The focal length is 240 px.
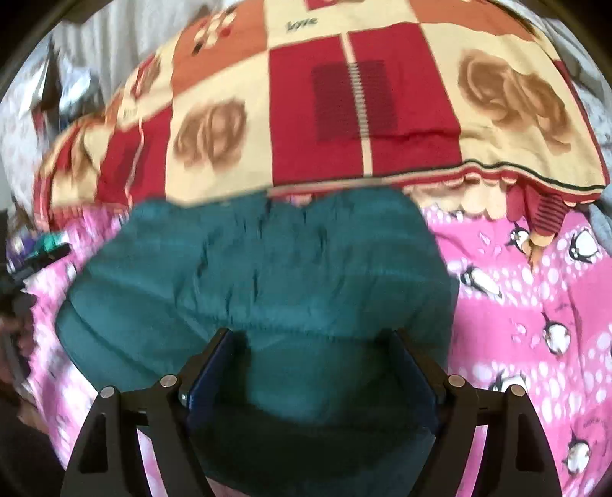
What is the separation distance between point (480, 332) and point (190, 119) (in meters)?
0.571

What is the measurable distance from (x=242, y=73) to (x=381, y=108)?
0.847ft

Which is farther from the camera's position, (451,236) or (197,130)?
(197,130)

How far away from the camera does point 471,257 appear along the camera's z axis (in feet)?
0.788

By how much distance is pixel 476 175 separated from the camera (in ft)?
0.740

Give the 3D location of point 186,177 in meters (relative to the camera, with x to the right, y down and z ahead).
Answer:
(-0.238, -0.183, 0.390)

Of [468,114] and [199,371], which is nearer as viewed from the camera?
[199,371]

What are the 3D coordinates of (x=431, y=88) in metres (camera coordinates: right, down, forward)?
(0.170, -0.253, 0.219)

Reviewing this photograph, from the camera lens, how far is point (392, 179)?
0.930 ft

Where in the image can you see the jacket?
[260, 275]

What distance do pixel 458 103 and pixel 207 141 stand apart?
1.363ft

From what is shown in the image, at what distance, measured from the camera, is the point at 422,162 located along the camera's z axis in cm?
25.8

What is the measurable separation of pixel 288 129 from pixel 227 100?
0.496 ft

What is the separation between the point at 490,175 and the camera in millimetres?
220

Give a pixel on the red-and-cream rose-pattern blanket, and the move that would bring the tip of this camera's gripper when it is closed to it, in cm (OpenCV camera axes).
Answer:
(363, 114), offset (7.4, -25.0, 13.6)

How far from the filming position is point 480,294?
19.8cm

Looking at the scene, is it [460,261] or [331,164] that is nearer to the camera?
[460,261]

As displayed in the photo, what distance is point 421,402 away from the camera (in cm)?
7.1

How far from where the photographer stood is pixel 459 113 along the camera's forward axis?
21.5 centimetres
